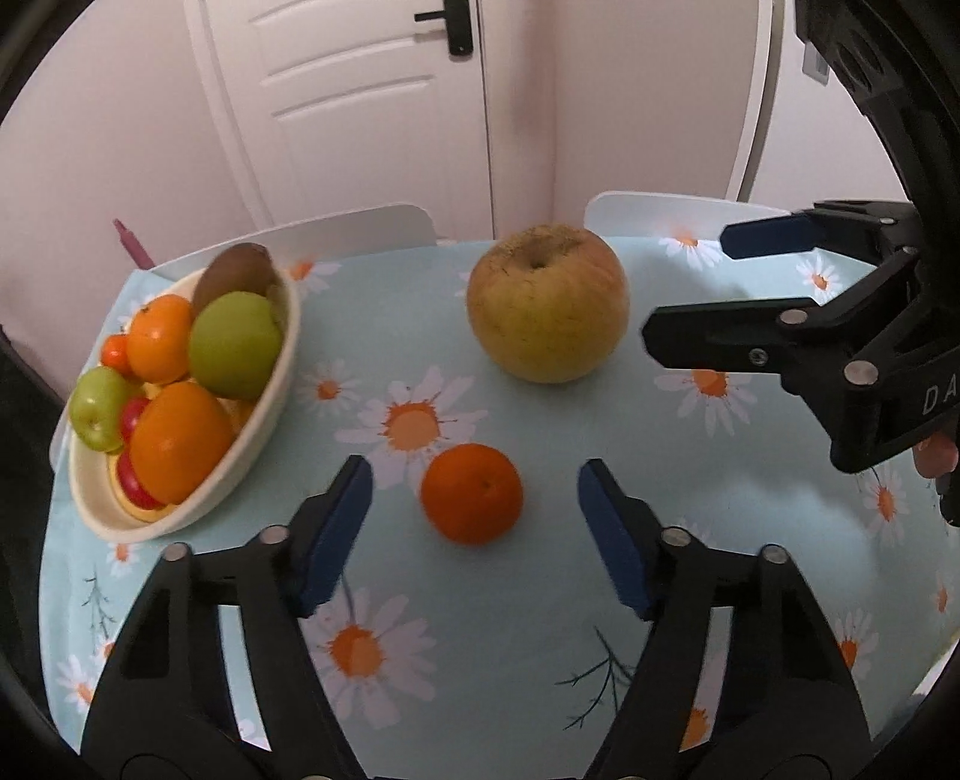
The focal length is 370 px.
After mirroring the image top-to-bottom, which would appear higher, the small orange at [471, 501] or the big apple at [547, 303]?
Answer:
The small orange
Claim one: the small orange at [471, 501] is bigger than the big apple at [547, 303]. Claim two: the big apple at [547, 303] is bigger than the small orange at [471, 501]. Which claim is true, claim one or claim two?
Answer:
Claim two
